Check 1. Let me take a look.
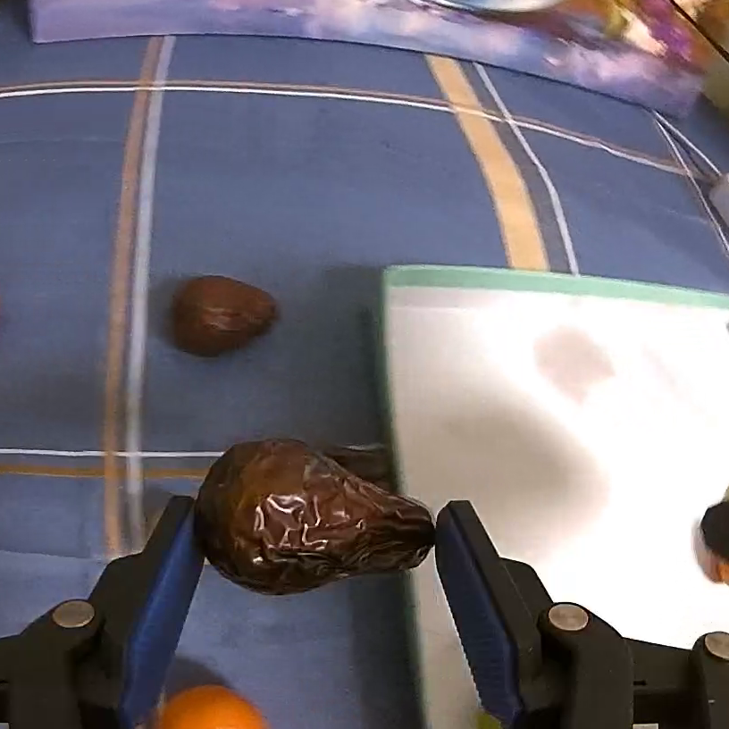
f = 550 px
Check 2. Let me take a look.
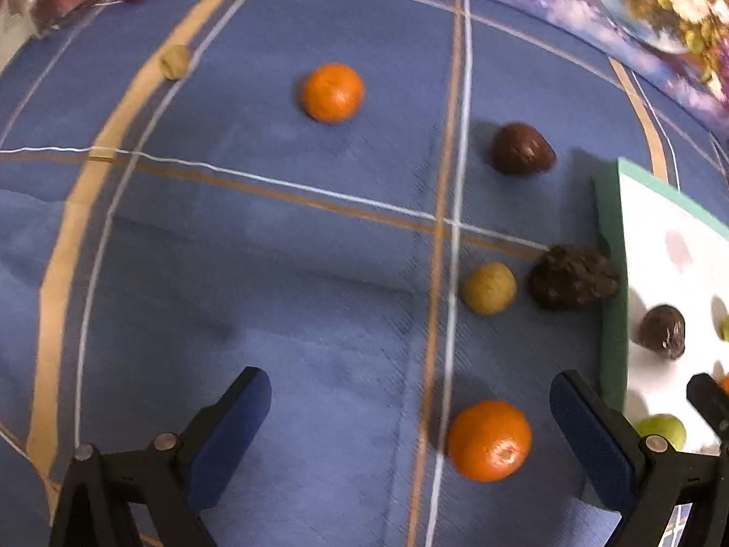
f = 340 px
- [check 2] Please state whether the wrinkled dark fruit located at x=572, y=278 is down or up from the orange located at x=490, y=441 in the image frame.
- Up.
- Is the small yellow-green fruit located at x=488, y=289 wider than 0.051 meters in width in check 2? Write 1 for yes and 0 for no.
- 0
